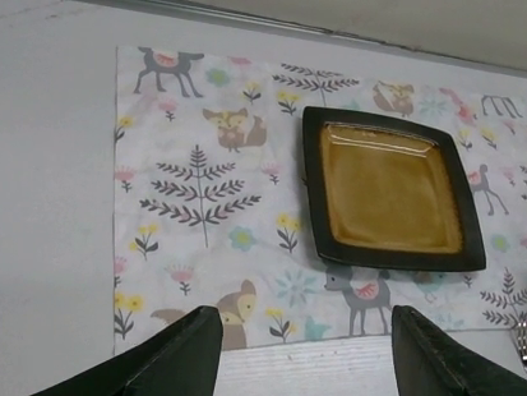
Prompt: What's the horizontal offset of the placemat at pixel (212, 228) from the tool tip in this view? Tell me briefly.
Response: Roughly 98mm left for the placemat at pixel (212, 228).

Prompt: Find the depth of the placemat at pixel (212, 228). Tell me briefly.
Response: 474mm.

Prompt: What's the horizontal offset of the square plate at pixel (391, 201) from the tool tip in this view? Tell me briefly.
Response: My estimate is 83mm right.

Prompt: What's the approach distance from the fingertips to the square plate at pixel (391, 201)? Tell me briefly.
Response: About 320mm along the axis.

